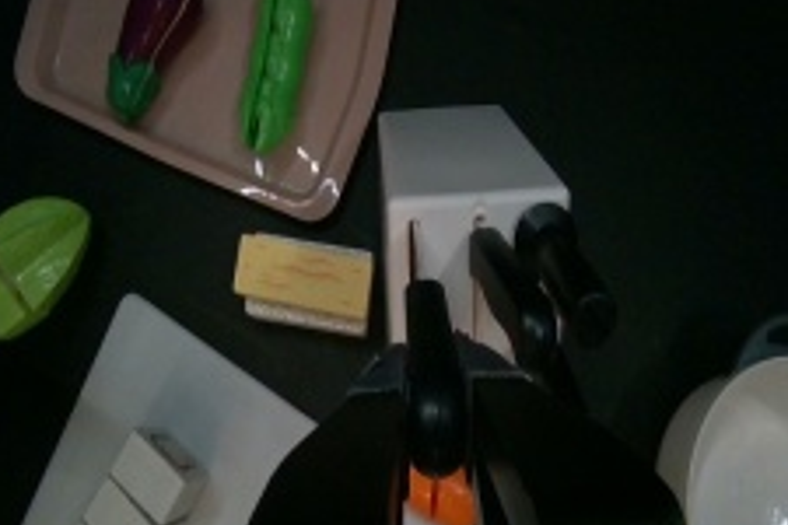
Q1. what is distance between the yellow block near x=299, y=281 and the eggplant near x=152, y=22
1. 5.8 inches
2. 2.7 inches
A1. 1. 5.8 inches

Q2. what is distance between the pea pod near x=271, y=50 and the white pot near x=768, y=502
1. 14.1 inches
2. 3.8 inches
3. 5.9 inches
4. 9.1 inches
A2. 1. 14.1 inches

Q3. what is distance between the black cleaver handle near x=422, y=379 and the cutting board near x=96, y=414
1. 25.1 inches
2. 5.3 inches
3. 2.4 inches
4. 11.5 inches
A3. 4. 11.5 inches

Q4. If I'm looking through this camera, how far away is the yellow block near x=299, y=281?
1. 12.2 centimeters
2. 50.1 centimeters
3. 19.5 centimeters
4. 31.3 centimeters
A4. 4. 31.3 centimeters

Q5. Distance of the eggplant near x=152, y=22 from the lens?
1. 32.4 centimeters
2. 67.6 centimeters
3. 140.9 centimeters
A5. 1. 32.4 centimeters

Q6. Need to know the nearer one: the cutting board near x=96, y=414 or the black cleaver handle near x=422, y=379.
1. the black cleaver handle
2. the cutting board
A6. 1. the black cleaver handle

